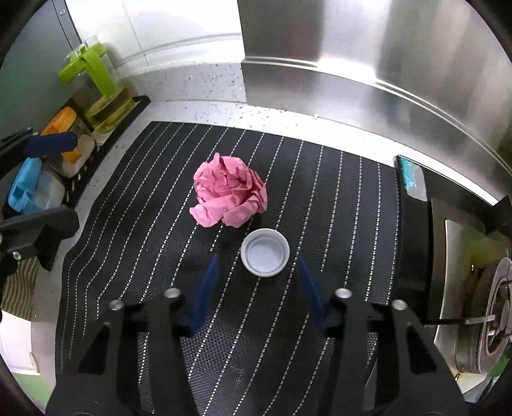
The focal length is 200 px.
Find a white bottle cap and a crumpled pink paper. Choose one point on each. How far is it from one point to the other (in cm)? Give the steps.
White bottle cap: at (265, 257), depth ≈ 12.7 cm
Crumpled pink paper: at (229, 191), depth ≈ 13.3 cm
Difference in the image plane ≈ 5.0 cm
Depth difference = 13.3 - 12.7 = 0.6 cm
Total distance = √(difference in the image plane² + depth difference²) = √(5.0² + 0.6²) = 5.0 cm
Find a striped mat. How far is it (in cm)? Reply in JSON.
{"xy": [336, 198], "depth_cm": 15.3}
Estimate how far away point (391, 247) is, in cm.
12.9
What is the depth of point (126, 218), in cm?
16.1
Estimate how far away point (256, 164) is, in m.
0.174
